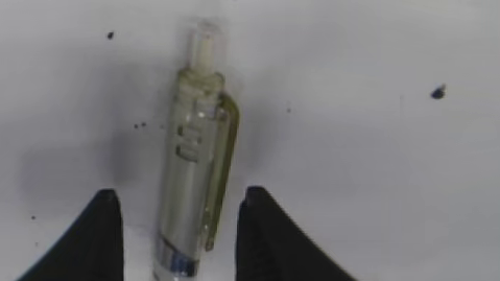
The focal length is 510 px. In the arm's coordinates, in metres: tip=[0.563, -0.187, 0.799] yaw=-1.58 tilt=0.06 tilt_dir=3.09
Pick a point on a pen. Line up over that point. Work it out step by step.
Pen: at (193, 148)
Spot straight below the gripper: (177, 197)
Gap right in the image ≈ 0.004 m
Gap up in the image ≈ 0.014 m
Image right, in the arm's axes = (cos(yaw), sin(yaw)) = (cos(-1.58), sin(-1.58)) = (-0.009, -1.000)
Image up, in the arm's axes = (-sin(yaw), cos(yaw)) = (1.000, -0.009)
Move = gap right · image right + gap up · image up = 0.004 · (-0.009, -1.000) + 0.014 · (1.000, -0.009) = (0.014, -0.004) m
Target = tip + move = (0.563, -0.187) + (0.014, -0.004) = (0.577, -0.191) m
Length of the move = √(0.014² + (-0.004)²) = 0.015 m
Lined up before the move (within 0.02 m)? 0.015 < 0.02, so yes
